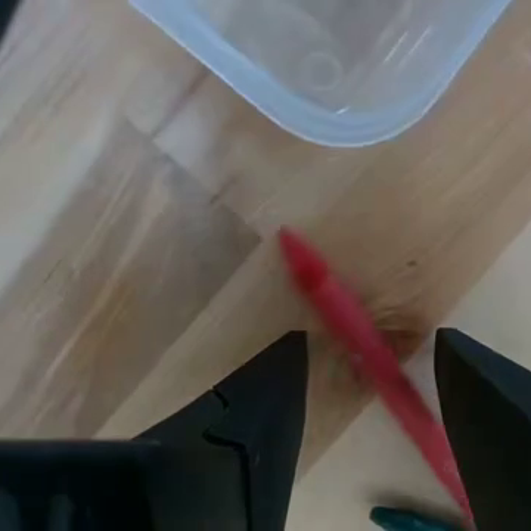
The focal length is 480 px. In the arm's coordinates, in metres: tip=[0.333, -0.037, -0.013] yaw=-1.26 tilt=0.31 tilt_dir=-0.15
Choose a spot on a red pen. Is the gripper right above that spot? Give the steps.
Red pen: at (365, 356)
Where the gripper would land: (375, 353)
Offset right in the image ≈ -0.003 m
Offset up in the image ≈ 0.000 m
Image right, in the arm's axes = (cos(yaw), sin(yaw)) = (cos(-1.26), sin(-1.26)) = (0.306, -0.952)
Image up, in the arm's axes = (-sin(yaw), cos(yaw)) = (0.952, 0.306)
Move = offset right × image right + offset up × image up = -0.003 × (0.306, -0.952) + 0.000 × (0.952, 0.306) = (-0.001, 0.003) m
Target = tip + move = (0.333, -0.037) + (-0.001, 0.003) = (0.332, -0.034) m
Length of the move = √((-0.001)² + 0.003²) = 0.003 m
Lined up (within 0.02 m)? 0.003 < 0.02, so yes
